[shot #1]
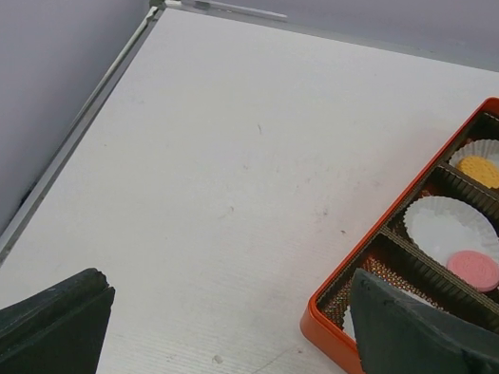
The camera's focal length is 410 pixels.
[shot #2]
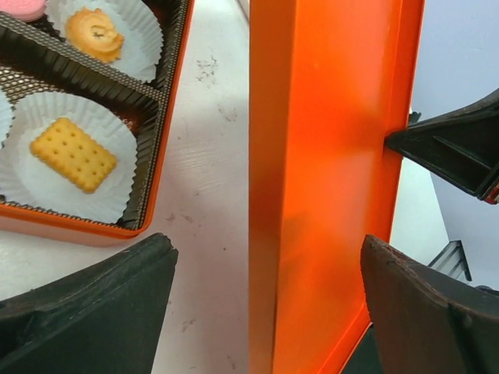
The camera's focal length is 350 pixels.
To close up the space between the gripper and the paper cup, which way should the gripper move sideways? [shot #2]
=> left
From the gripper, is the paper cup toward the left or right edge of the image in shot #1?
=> right
